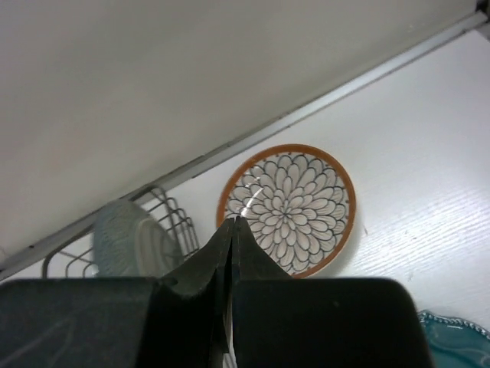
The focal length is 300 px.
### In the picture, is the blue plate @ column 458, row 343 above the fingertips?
No

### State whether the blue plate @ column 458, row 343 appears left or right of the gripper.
Right

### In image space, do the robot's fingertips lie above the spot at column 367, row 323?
Yes

